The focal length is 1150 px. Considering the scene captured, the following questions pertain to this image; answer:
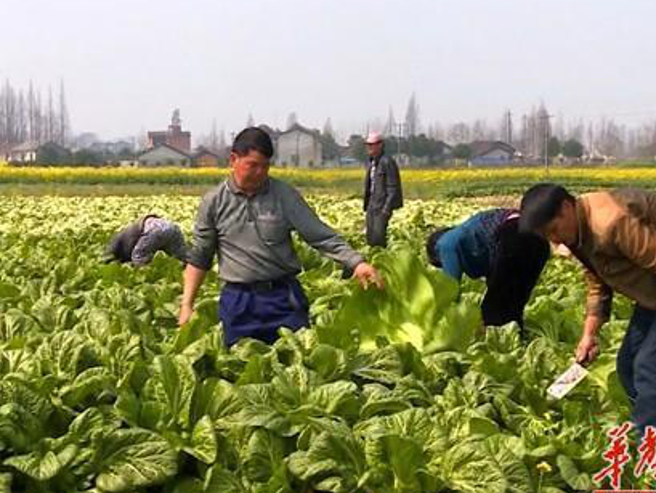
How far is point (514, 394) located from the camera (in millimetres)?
5053

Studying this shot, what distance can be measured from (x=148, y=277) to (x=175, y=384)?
15.7ft

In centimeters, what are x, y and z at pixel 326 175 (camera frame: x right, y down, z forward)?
(-7, -288, 4695)

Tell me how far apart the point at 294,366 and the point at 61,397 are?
3.05 feet

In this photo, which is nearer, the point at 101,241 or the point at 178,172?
the point at 101,241

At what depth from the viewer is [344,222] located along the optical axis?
1997cm

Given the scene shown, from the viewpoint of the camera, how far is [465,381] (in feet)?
16.5

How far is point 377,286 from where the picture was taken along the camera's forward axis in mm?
5559

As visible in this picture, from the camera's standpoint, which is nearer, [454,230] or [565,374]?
[565,374]

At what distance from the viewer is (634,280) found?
456cm

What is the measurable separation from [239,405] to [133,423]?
0.40 m

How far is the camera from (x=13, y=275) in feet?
33.2

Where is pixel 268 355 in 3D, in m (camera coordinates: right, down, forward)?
(-0.26, 0.47, 4.96)

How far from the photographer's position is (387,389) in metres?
4.78

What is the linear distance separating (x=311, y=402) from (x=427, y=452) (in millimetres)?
559

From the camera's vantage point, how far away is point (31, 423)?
13.4ft

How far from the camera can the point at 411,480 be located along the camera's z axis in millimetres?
3981

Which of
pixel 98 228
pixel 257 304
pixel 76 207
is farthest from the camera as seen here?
pixel 76 207

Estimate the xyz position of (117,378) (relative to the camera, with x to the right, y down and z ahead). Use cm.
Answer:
(-87, 54, 473)

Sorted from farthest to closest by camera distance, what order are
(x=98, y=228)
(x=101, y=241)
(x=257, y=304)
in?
(x=98, y=228), (x=101, y=241), (x=257, y=304)

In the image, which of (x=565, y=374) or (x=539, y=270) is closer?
(x=565, y=374)

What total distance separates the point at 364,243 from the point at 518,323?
7419 mm

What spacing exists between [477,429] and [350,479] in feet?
1.90
